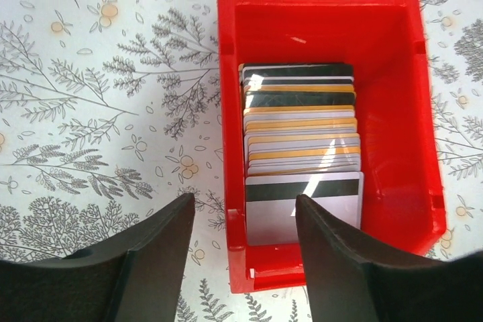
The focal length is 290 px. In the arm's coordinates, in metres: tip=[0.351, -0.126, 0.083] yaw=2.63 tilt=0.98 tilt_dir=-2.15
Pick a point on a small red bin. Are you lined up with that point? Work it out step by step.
Small red bin: at (363, 33)
Going straight down, the gripper lands at: (245, 200)
Offset right in the picture ~ 0.079 m
Offset up in the picture ~ 0.108 m
Picture right, in the arm's axes = (cos(yaw), sin(yaw)) = (cos(2.63), sin(2.63)) = (-0.872, 0.490)
Picture up, in the arm's axes = (-sin(yaw), cos(yaw)) = (-0.490, -0.872)
Move = offset right * picture right + offset up * picture up = 0.079 * (-0.872, 0.490) + 0.108 * (-0.490, -0.872) = (-0.122, -0.055) m
Target = tip + move = (0.351, -0.126) + (-0.122, -0.055) = (0.229, -0.181) m
Distance to move = sqrt((-0.122)**2 + (-0.055)**2) = 0.134 m
Lined up (within 0.02 m)? 0.134 >= 0.02, so no
